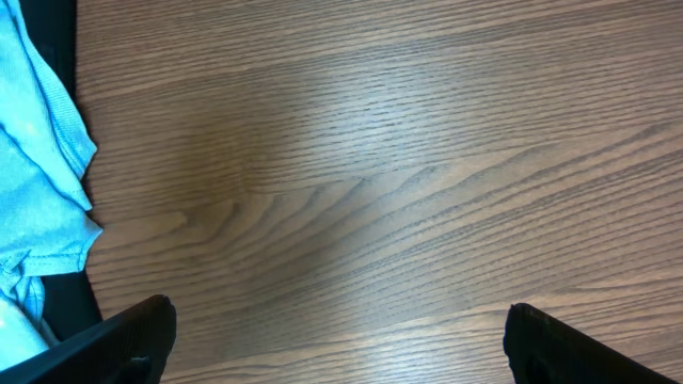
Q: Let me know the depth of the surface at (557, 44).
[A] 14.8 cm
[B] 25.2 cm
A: B
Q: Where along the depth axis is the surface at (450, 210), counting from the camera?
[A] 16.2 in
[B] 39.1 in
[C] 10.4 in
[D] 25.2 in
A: C
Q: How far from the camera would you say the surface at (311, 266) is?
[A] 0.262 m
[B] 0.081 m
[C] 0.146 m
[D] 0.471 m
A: A
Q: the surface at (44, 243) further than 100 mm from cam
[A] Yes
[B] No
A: A
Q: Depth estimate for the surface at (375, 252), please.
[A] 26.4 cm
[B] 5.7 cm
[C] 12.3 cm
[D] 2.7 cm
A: A
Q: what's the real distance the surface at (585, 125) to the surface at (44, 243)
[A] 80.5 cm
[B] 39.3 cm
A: B
